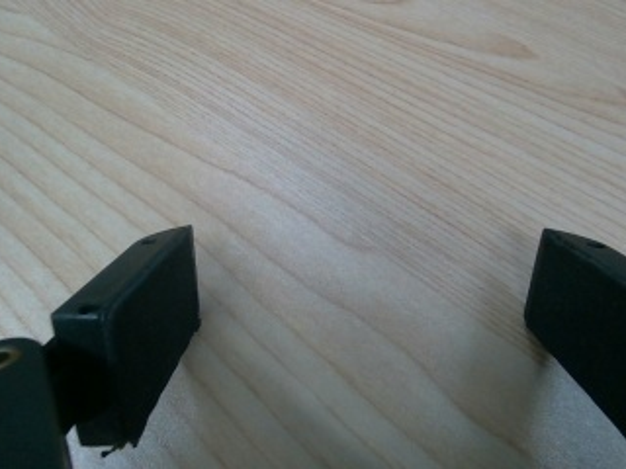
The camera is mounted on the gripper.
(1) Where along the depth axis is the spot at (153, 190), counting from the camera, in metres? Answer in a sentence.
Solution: It's 0.119m away.
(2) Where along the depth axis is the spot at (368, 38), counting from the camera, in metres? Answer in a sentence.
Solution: It's 0.147m away.
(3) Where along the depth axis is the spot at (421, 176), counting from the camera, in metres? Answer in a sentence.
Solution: It's 0.119m away.
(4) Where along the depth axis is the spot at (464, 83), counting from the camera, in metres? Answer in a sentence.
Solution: It's 0.136m away.
